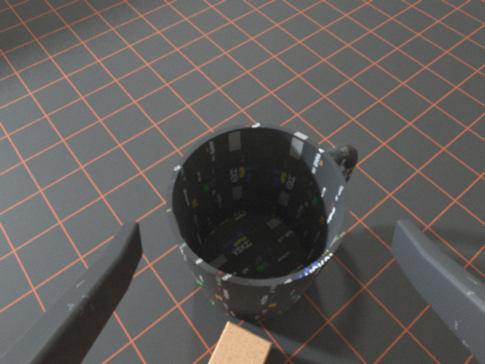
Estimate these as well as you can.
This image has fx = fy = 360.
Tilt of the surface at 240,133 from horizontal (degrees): 90
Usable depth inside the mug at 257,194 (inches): 3.5
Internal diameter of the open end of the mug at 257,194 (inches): 2.9
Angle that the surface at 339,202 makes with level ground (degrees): 90
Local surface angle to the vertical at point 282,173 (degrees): 1
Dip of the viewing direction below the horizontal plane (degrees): 59
